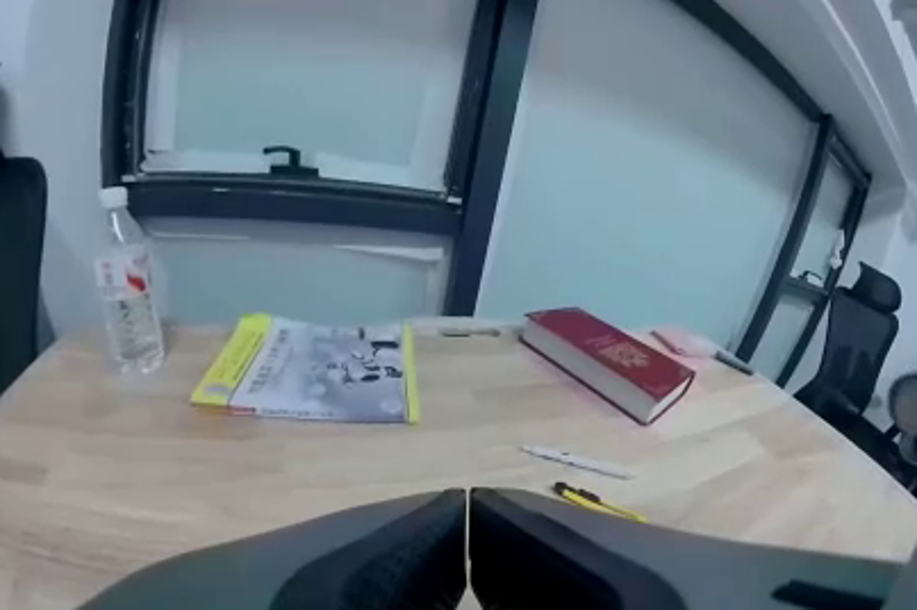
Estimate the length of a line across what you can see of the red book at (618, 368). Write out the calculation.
Physical size ≈ 28.0 cm
Endpoints: (527, 316), (675, 401)
Size in pixels = √((675 - 527)² + (401 - 316)²) = 171 px
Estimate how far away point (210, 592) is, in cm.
4.3
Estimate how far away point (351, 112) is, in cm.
75.6
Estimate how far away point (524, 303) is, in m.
1.150
